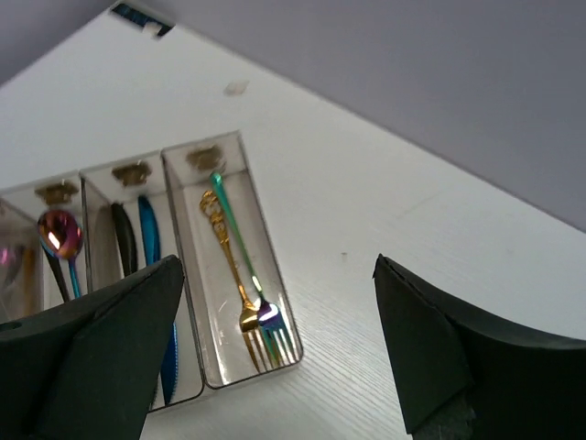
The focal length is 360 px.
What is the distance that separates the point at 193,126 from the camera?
1.459ft

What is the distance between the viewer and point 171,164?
370 millimetres

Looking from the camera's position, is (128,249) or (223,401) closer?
(223,401)

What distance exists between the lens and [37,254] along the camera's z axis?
372 mm

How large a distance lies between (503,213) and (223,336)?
1.060ft

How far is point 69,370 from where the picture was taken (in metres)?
0.074

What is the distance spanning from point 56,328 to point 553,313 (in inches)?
16.18

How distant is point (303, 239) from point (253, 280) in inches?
2.66

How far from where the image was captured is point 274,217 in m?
0.391

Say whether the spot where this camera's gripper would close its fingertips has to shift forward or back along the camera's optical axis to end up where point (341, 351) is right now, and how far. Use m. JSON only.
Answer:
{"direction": "forward", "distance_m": 0.183}

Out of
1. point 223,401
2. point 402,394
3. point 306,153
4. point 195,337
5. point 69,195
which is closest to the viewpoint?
point 402,394

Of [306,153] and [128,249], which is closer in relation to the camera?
[128,249]

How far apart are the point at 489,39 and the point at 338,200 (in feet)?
0.653

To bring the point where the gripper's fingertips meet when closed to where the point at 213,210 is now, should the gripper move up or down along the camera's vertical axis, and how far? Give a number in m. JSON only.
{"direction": "up", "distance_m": 0.033}

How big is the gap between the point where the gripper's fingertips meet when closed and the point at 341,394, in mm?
220

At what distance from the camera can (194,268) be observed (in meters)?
0.368

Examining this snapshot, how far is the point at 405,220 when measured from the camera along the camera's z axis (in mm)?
388

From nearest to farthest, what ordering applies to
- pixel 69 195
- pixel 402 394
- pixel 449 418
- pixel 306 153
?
pixel 449 418 < pixel 402 394 < pixel 69 195 < pixel 306 153

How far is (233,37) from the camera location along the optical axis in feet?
1.567

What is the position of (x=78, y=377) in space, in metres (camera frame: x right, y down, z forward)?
(-0.047, 0.033, 0.077)

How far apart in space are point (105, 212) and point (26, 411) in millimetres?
348

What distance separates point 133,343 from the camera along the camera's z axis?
0.339 ft

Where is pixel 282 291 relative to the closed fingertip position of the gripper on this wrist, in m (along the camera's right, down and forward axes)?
(-0.004, 0.049, 0.206)

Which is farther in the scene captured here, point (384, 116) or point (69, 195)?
point (384, 116)

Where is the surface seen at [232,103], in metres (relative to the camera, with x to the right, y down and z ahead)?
(-0.079, -0.157, 0.460)

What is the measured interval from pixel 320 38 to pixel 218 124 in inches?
6.12

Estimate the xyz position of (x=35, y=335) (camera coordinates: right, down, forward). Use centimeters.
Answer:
(-4.9, 2.1, 6.7)
